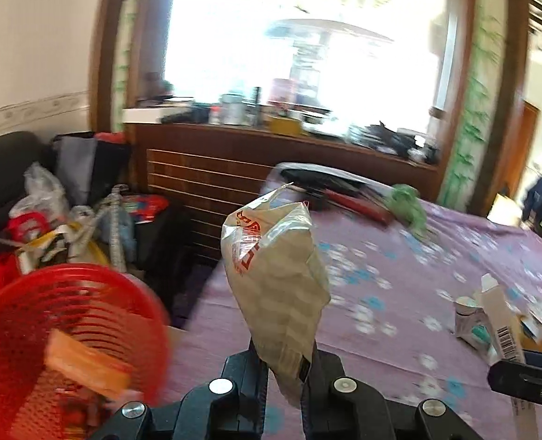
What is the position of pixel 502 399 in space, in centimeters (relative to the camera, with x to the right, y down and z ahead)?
(24.8, 18.1, 18.4)

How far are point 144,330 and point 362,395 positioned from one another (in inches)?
8.63

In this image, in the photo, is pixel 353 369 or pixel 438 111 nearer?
pixel 353 369

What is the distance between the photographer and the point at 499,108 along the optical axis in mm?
805

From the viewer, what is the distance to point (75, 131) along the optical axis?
119.6 cm

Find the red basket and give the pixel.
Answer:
(28, 318)

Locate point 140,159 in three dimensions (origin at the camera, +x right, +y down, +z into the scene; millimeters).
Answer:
(-555, -270, 1119)

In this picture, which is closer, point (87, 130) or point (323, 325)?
point (323, 325)

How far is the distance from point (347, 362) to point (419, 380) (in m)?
0.08

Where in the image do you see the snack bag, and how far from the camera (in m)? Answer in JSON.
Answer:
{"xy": [276, 281], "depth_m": 0.071}

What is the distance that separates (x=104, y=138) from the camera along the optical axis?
39.28 inches

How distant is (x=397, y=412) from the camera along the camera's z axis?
0.196 feet

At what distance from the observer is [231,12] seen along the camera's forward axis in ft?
3.20

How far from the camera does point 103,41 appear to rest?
3.209 feet

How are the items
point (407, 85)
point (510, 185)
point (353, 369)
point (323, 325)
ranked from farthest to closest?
point (510, 185), point (407, 85), point (323, 325), point (353, 369)

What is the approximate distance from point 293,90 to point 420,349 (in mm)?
980

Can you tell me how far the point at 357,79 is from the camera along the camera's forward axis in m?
0.96

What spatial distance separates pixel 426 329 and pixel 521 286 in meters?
0.34

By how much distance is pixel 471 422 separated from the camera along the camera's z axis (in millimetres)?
166
